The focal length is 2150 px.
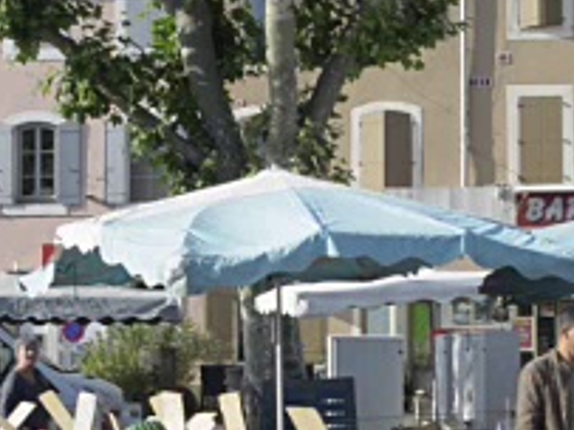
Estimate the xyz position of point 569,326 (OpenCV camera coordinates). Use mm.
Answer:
(1553, 614, 11828)

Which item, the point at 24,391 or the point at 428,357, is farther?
the point at 428,357

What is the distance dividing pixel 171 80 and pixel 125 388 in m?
11.9

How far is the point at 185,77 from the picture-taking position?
69.9 feet

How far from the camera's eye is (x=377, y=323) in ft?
126

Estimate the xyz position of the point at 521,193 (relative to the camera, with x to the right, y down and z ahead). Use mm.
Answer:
(4062, -366, 37327)

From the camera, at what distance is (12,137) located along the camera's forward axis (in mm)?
38917

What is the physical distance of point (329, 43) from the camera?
2151cm

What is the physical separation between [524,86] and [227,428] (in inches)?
1078

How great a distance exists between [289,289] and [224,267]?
13.2 meters

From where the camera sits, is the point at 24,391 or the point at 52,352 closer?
the point at 24,391

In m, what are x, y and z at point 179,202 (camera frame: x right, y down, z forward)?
(-0.63, -0.07, 12.55)

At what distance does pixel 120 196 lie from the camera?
3865 cm

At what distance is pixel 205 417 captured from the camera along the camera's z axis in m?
11.3

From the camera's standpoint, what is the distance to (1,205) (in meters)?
38.9

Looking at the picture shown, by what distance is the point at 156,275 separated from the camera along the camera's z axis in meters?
11.5

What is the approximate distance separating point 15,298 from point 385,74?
17.5 m

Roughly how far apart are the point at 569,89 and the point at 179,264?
27.0m

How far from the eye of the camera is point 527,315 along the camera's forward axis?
121 feet

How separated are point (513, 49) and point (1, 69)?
9.21 meters
